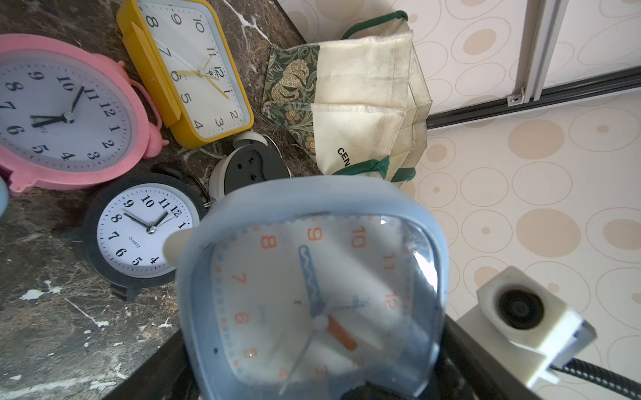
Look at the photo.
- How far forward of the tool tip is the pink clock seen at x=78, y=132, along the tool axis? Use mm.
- Approximately 128 mm
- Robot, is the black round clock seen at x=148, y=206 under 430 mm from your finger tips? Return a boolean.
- True
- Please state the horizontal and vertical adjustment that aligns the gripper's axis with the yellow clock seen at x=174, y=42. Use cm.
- Left by 16 cm, then up by 12 cm
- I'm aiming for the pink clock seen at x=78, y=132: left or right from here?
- Left
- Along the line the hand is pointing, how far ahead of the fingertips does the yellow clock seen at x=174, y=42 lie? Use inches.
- Approximately 9 in
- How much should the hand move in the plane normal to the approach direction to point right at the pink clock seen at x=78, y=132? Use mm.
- Left by 199 mm, then up by 51 mm
